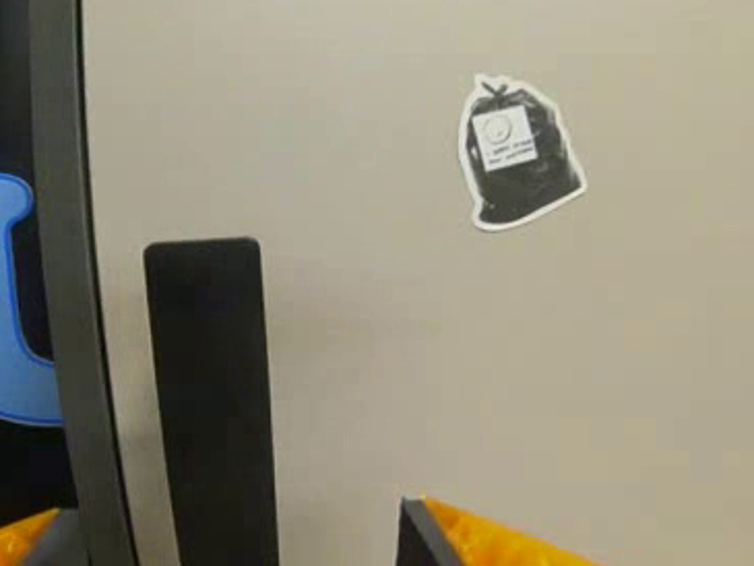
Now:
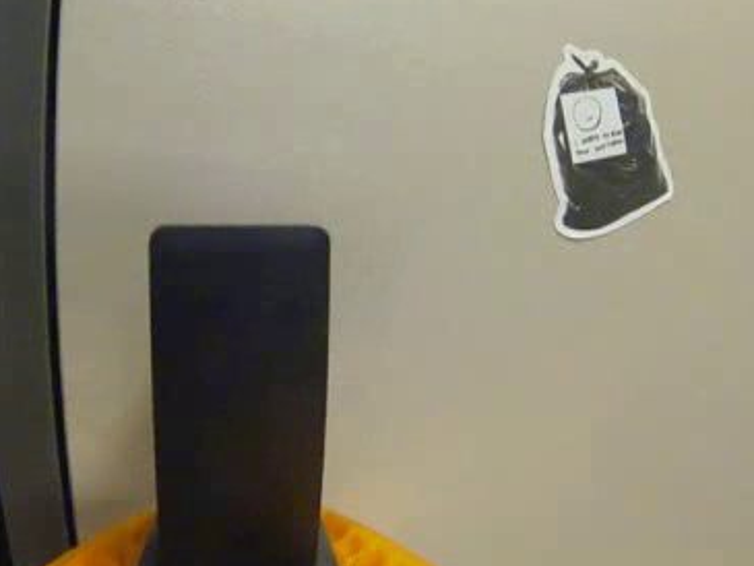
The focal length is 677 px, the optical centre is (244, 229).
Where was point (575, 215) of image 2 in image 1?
[489, 212]
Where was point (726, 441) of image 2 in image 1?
[680, 405]
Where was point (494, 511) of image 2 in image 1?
[457, 459]
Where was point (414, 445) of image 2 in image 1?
[380, 402]
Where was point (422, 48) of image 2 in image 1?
[361, 95]
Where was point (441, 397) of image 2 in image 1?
[398, 365]
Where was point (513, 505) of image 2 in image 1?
[473, 454]
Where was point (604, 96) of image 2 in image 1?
[513, 113]
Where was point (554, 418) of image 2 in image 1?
[500, 382]
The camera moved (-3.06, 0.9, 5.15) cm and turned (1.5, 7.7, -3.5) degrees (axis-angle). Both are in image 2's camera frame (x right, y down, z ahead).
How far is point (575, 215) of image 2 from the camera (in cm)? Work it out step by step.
Same point in image 1: (489, 212)
Lens distortion: too large to triangulate
Estimated depth ≈ 15.5 cm
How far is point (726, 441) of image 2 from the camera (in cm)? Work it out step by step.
Same point in image 1: (680, 405)
Lens distortion: too large to triangulate
Estimated depth ≈ 16.9 cm
